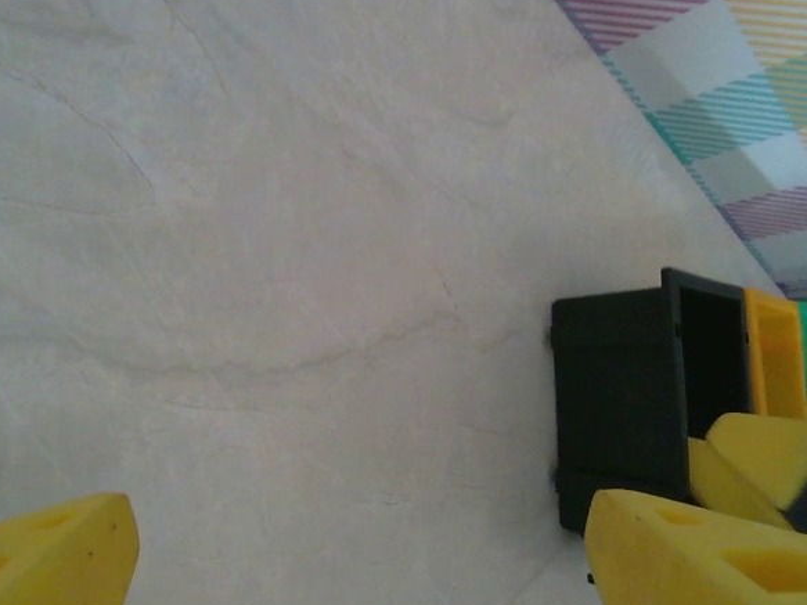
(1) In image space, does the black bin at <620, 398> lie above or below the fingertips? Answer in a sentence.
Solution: In the image, the black bin at <620, 398> is above the fingertips.
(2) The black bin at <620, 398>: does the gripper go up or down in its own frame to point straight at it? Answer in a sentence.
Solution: In the gripper frame, the vertical direction toward the black bin at <620, 398> is down.
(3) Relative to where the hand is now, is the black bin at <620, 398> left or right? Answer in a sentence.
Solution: To center on the black bin at <620, 398>, the arm must translate right.
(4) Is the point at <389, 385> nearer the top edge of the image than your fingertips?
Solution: Yes.
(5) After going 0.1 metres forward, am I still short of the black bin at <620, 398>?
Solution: Yes.
